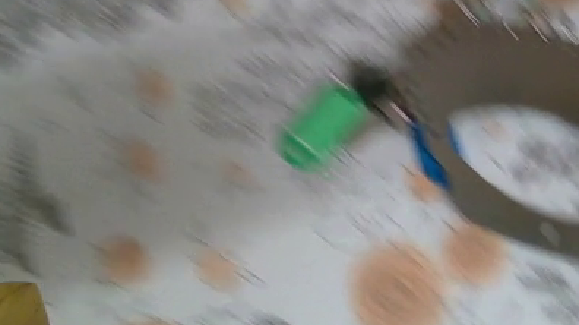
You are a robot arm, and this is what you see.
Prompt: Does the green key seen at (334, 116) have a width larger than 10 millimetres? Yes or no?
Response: yes

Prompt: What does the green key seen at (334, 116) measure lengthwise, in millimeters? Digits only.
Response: 47

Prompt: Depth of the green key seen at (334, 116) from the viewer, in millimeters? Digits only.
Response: 271

